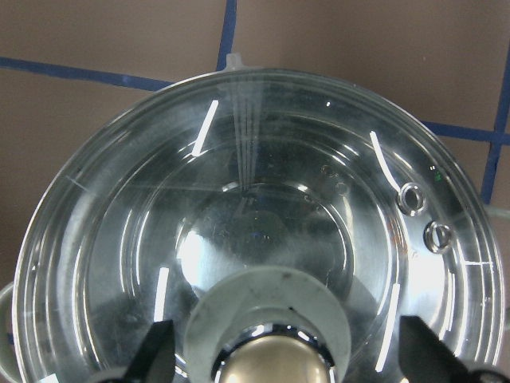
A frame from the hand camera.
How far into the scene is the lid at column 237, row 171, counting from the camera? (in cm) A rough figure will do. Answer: 25
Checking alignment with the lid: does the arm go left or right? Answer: left
